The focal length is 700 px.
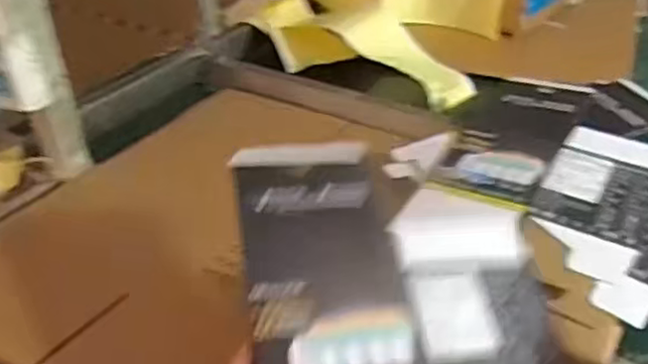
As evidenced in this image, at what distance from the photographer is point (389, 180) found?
816 mm

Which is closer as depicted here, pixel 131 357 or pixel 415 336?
pixel 415 336

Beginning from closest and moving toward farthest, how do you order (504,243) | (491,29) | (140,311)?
1. (504,243)
2. (140,311)
3. (491,29)

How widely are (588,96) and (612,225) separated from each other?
232mm

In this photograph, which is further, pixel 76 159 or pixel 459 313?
pixel 76 159

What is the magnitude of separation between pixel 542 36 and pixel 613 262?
2.258 feet

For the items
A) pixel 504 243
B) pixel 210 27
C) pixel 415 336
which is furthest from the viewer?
pixel 210 27

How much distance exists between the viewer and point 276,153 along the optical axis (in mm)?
626

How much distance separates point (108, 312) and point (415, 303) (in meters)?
0.305

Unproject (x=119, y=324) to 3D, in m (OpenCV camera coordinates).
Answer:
(-0.183, 0.130, 0.663)

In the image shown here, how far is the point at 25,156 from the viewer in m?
0.910

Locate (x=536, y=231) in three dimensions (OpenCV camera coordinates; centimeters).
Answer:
(20.7, 4.8, 66.6)

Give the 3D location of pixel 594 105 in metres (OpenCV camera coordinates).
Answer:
(0.331, -0.094, 0.832)

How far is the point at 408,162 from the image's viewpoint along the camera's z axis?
81.1 cm

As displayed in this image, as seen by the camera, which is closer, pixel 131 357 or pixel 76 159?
pixel 131 357

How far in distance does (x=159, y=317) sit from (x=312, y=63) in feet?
1.775

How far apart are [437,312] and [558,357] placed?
0.326 ft

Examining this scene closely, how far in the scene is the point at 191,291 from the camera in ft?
2.265

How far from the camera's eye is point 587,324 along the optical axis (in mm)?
609

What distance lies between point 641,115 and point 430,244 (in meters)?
0.444

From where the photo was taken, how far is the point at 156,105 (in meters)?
1.040

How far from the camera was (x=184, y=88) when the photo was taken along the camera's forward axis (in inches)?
41.64

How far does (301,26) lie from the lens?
1.073 m
